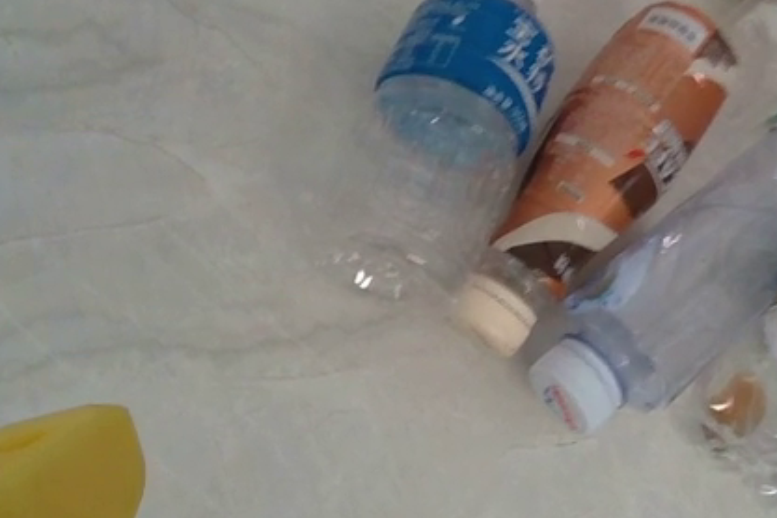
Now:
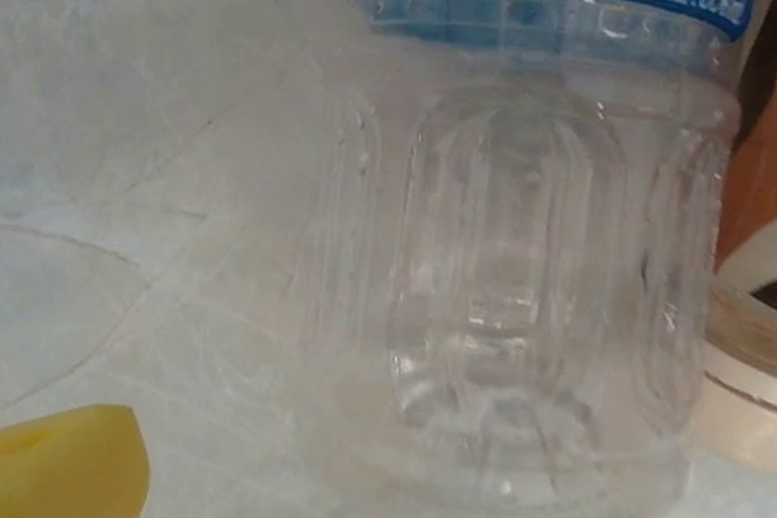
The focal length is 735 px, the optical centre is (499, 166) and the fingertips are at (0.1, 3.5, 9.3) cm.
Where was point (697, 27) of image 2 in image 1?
[507, 123]
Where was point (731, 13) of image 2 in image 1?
[520, 125]
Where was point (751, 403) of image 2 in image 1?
[498, 303]
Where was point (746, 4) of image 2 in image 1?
[526, 128]
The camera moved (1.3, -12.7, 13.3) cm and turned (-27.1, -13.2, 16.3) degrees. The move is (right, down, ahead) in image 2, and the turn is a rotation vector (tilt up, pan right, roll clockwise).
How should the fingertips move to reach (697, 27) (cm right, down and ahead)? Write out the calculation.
Match in image 1: (507, 123)
Lens distortion: small
Corrected for the turn = (507, 123) rotated by (27.1, 13.2, -16.3) degrees = (624, -298)
Shift in y = -298 - 27 = -325 px
Pixels from centre = -298 - 166 = -464 px
Depth = (focal length * move down - pixels from centre * move ahead) / shift = (735 * (-12.7) - (-464) * 13.3) / (-325) = (-9334.5 - (-6171.2)) / (-325) = -3163.3 / (-325) = 9.7 cm
Right of the camera = (x - centre x) * depth / focal length = (697 - 499) * 9.7 / 735 = 2.6 cm
Down from the camera = (y - centre y) * depth / focal length = (27 - 166) * 9.7 / 735 = -1.8 cm
From the fingertips = (right, down, depth) - fingertips = (2.6, -1.8, 9.7) - (0.1, 3.5, 9.3) = (2.5, -5.3, 0.4) cm
Between the fingers? no
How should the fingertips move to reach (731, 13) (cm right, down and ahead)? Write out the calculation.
Match in image 1: (520, 125)
Lens distortion: small
Corrected for the turn = (520, 125) rotated by (27.1, 13.2, -16.3) degrees = (640, -301)
Shift in y = -301 - 13 = -314 px
Pixels from centre = -301 - 166 = -467 px
Depth = (focal length * move down - pixels from centre * move ahead) / shift = (735 * (-12.7) - (-467) * 13.3) / (-314) = (-9334.5 - (-6211.1)) / (-314) = -3123.4 / (-314) = 9.9 cm
Right of the camera = (x - centre x) * depth / focal length = (731 - 499) * 9.9 / 735 = 3.1 cm
Down from the camera = (y - centre y) * depth / focal length = (13 - 166) * 9.9 / 735 = -2.1 cm
From the fingertips = (right, down, depth) - fingertips = (3.1, -2.1, 9.9) - (0.1, 3.5, 9.3) = (3.0, -5.6, 0.6) cm
Between the fingers? no
